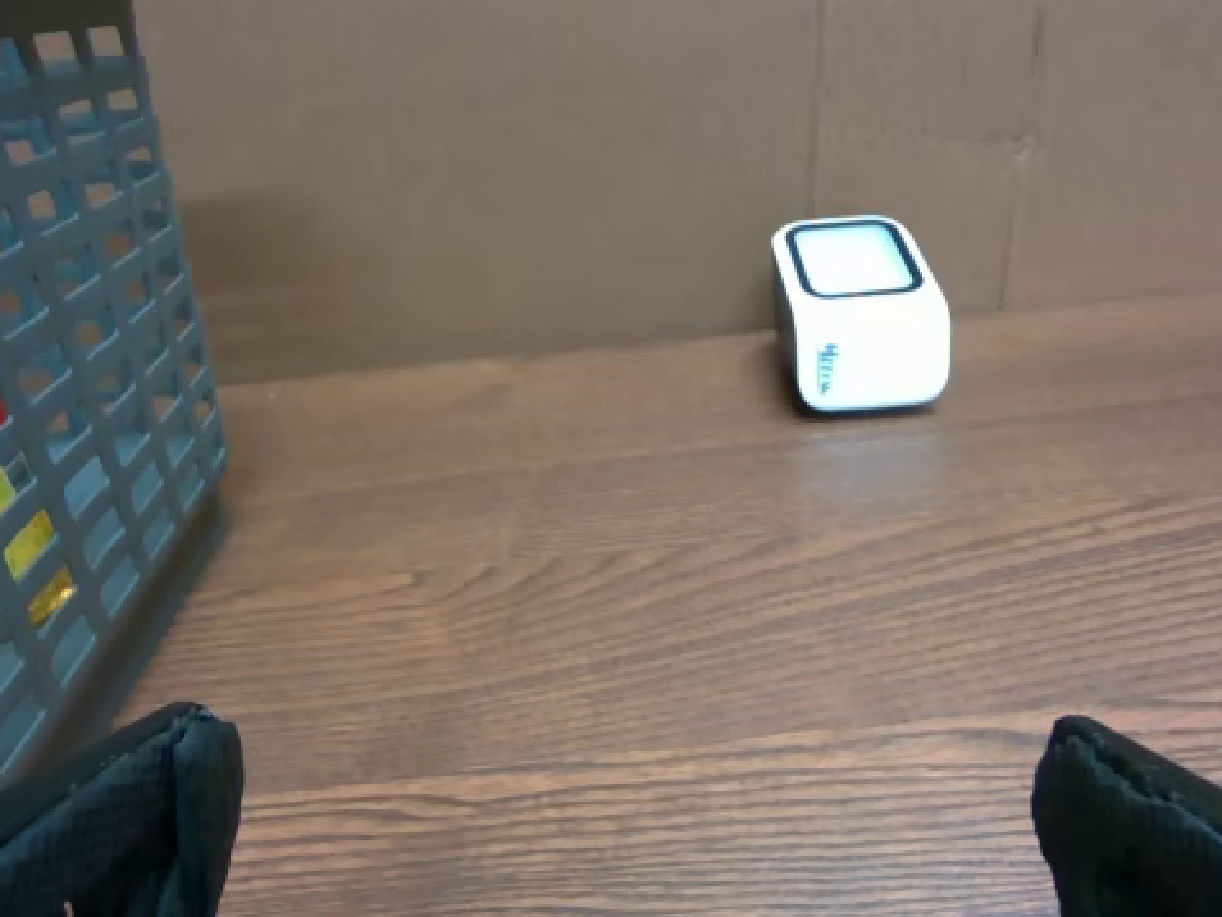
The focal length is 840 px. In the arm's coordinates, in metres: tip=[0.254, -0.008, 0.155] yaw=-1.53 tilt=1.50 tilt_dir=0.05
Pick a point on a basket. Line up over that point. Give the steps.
Basket: at (21, 459)
Spot straight below the gripper: below the image
Gap right in the image ≈ -0.203 m
Gap up in the image ≈ 0.168 m
Image right, in the arm's axes = (cos(yaw), sin(yaw)) = (cos(-1.53), sin(-1.53)) = (0.041, -0.999)
Image up, in the arm's axes = (-sin(yaw), cos(yaw)) = (0.999, 0.041)
Move = gap right · image right + gap up · image up = -0.203 · (0.041, -0.999) + 0.168 · (0.999, 0.041) = (0.160, 0.210) m
Target = tip + move = (0.254, -0.008) + (0.160, 0.210) = (0.414, 0.202) m
Distance to move = √(0.160² + 0.210²) = 0.264 m
Lined up to begin with (within 0.02 m)? 0.264 ≥ 0.02, so no
